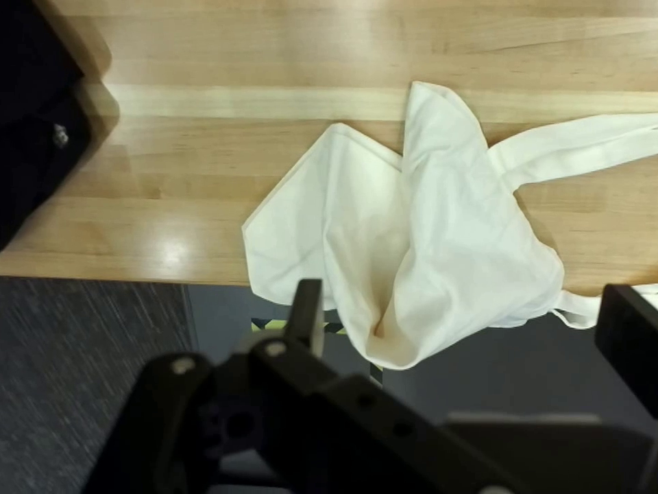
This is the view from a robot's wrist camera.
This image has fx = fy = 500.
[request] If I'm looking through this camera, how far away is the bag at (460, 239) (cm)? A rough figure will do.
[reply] 39 centimetres
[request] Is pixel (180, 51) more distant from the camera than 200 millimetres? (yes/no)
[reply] Yes
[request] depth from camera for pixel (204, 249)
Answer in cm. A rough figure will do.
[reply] 51 centimetres
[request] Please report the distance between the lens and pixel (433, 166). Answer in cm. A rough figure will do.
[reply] 38 centimetres
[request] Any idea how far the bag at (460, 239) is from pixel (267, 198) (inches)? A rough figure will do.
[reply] 7 inches
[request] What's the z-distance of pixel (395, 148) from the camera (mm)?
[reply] 431 millimetres
